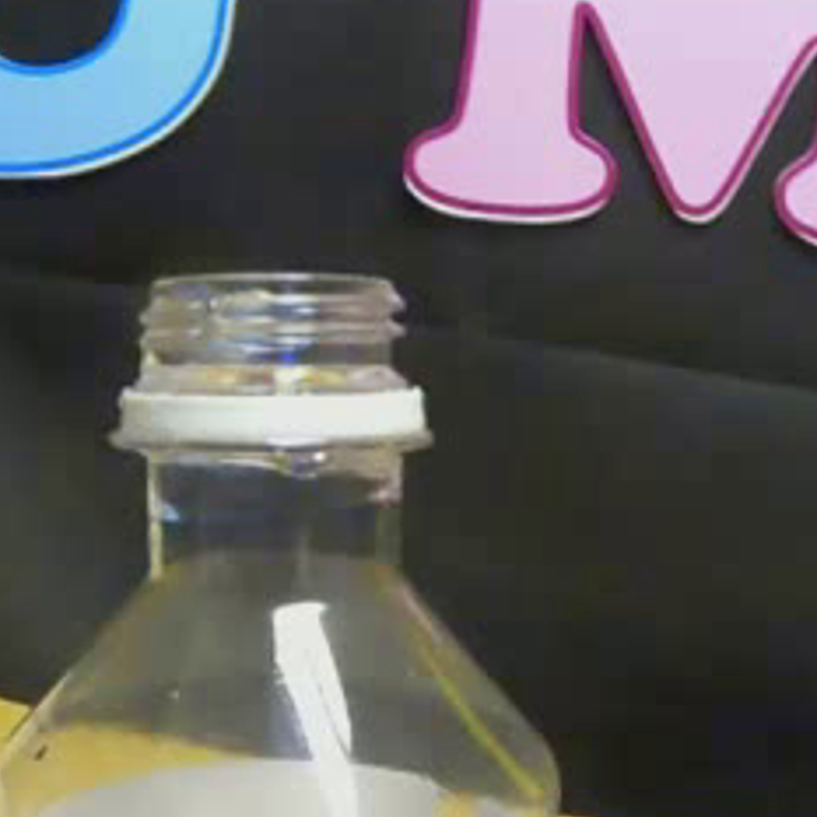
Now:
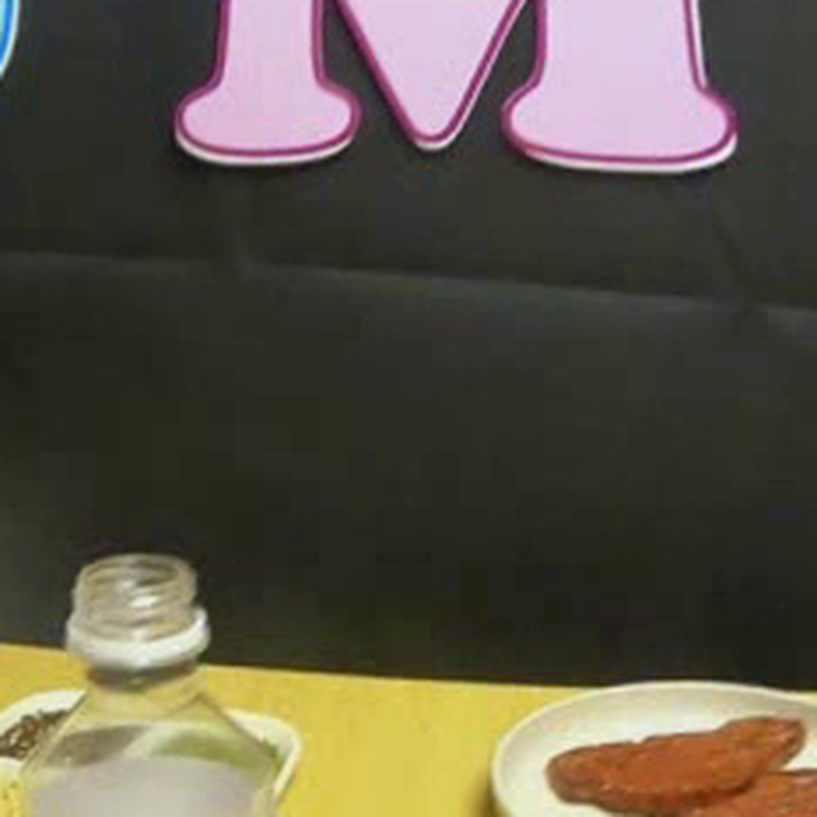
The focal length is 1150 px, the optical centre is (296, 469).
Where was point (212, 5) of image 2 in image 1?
[454, 33]
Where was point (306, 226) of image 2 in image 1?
[544, 296]
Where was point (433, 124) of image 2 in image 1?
[698, 193]
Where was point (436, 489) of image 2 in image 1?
[659, 604]
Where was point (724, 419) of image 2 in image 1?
out of view
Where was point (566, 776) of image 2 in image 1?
out of view
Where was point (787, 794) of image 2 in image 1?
out of view
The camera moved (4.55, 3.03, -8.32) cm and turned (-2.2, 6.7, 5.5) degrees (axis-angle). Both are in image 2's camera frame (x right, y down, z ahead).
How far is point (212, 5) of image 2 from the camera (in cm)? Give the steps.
Same point in image 1: (454, 33)
Lens distortion: too large to triangulate
Estimated depth ≈ 65.1 cm
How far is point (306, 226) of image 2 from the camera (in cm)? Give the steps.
Same point in image 1: (544, 296)
Lens distortion: too large to triangulate
Estimated depth ≈ 67.5 cm
